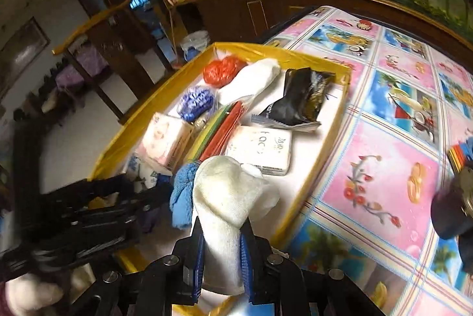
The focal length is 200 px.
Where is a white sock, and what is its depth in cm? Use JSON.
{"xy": [231, 201], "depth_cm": 11.1}
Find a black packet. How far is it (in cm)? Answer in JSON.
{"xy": [299, 96], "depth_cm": 19.9}
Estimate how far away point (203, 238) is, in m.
0.100
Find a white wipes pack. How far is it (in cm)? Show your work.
Location: (262, 149)
Endpoints: (227, 144), (290, 155)
Size in the image = √((290 - 227)² + (155 - 144)²) = 64 px
Actual size ≈ 6.5 cm
Distance = focal length × actual size / size in the image = 200 × 6.5 / 64 = 20.3 cm
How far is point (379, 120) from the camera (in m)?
0.196
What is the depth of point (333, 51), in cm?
28.9
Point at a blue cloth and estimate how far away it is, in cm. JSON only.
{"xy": [182, 195], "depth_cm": 16.9}
